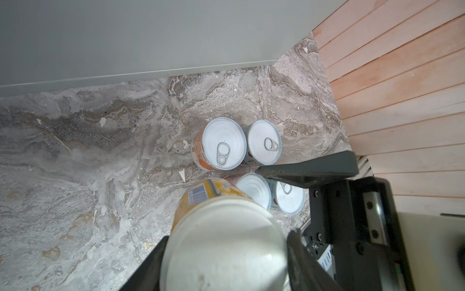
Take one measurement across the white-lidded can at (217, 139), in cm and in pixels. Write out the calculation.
Actual size ~ 7.2 cm
Edge pixels: (217, 118), (219, 169)
Apparent size = sqrt((219 - 217)**2 + (169 - 118)**2) = 51 px
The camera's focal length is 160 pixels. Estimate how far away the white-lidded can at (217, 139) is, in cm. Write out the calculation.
Distance = focal length * actual size / apparent size = 160 * 7.2 / 51 = 22.6 cm
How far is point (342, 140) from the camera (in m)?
0.527
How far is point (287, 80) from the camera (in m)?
0.434
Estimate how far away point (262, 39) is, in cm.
28.0
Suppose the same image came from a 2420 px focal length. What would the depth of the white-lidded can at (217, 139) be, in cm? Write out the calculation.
Distance = focal length * actual size / apparent size = 2420 * 7.2 / 51 = 341.6 cm
